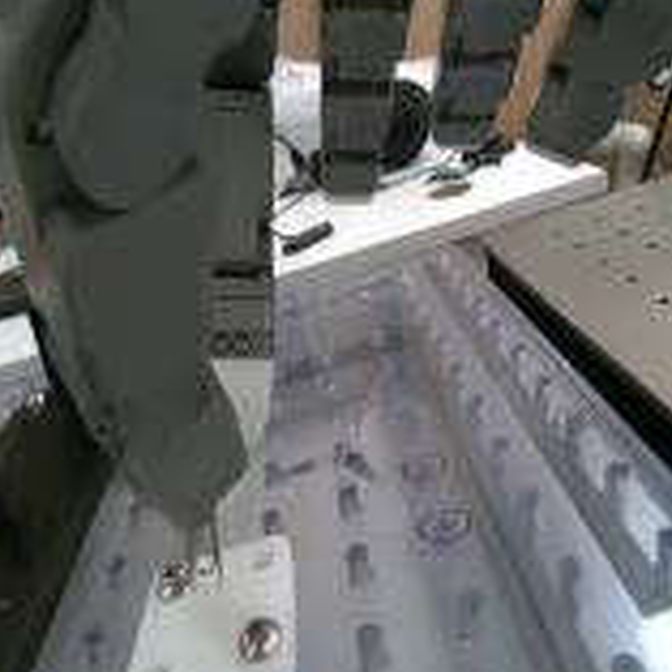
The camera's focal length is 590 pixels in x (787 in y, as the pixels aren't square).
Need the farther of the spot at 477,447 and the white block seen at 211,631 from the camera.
The spot at 477,447
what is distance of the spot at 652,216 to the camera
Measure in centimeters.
31.4cm
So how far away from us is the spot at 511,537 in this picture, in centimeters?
15.3cm
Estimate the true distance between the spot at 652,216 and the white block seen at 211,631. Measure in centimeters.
28.4cm
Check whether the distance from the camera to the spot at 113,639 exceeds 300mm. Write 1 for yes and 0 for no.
0
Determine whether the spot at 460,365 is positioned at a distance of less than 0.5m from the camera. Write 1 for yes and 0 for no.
1
